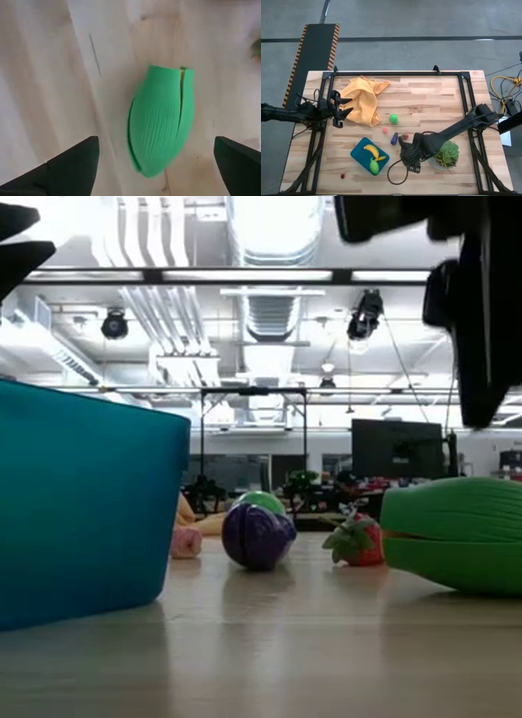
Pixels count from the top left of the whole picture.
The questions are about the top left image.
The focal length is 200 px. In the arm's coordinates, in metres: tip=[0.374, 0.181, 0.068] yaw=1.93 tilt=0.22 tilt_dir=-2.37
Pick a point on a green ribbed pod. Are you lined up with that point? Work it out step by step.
Green ribbed pod: pixel (160, 128)
Going straight down, the gripper lands at: (162, 130)
Gap right in the picture ~ -0.002 m
Gap up in the picture ~ 0.001 m
Picture right, in the arm's axes = (cos(yaw), sin(yaw)) = (cos(1.93), sin(1.93)) = (-0.352, 0.936)
Picture up, in the arm's axes = (-sin(yaw), cos(yaw)) = (-0.936, -0.352)
Move = gap right * picture right + gap up * picture up = -0.002 * (-0.352, 0.936) + 0.001 * (-0.936, -0.352) = (0.000, -0.002) m
Goal = tip + move = (0.374, 0.181) + (0.000, -0.002) = (0.374, 0.179) m
Length of the move = sqrt(0.000**2 + (-0.002)**2) = 0.002 m
Lined up (within 0.02 m)? 0.002 < 0.02, so yes
